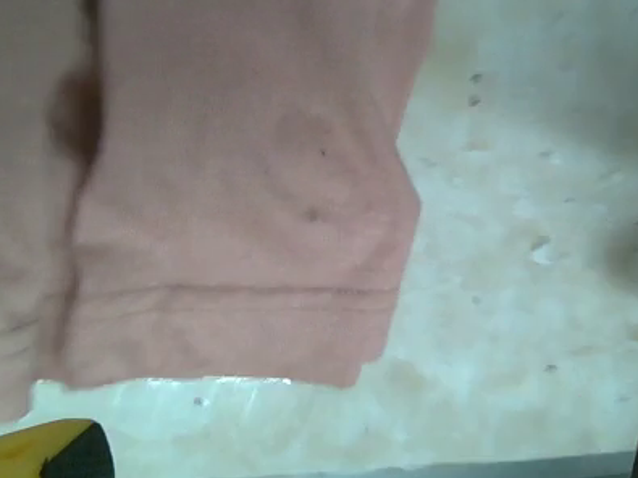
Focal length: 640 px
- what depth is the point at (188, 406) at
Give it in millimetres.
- 210 mm or so.
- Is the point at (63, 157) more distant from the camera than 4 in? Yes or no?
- Yes
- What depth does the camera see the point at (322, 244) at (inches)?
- 8.7 in, roughly.
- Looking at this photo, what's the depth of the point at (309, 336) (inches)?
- Around 8.9 in.
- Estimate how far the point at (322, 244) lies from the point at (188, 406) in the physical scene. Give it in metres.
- Around 0.068 m.
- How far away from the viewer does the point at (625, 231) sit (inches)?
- Roughly 11.9 in from the viewpoint.
